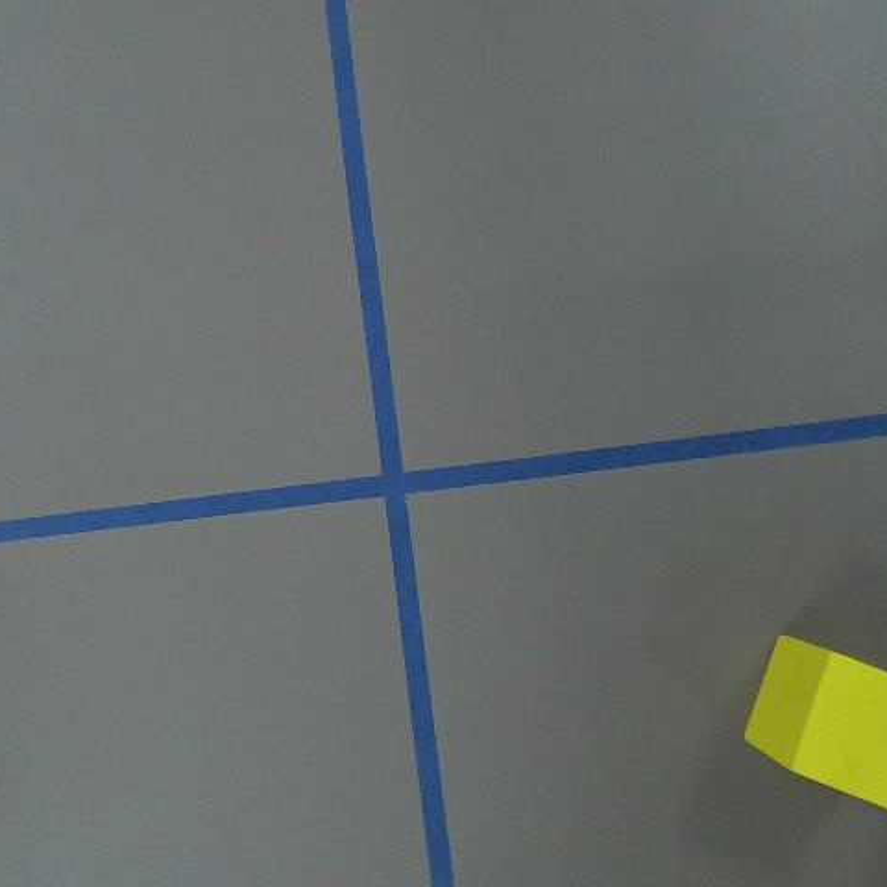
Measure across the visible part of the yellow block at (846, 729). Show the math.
Real size ≈ 4.9 cm
Edge pixels: (826, 784), (871, 665)
Size in the image = sqrt((871 - 826)^2 + (784 - 665)^2) = 127 px
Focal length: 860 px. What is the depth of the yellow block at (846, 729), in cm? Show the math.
Distance from the camera = focal length * real size / size in the image = 860 * 4.9 / 127 = 33.2 cm
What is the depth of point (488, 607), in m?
0.394
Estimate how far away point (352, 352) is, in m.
0.407
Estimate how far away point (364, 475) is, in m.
0.403
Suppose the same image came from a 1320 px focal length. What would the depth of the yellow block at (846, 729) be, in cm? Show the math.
Distance from the camera = focal length * real size / size in the image = 1320 * 4.9 / 127 = 50.9 cm
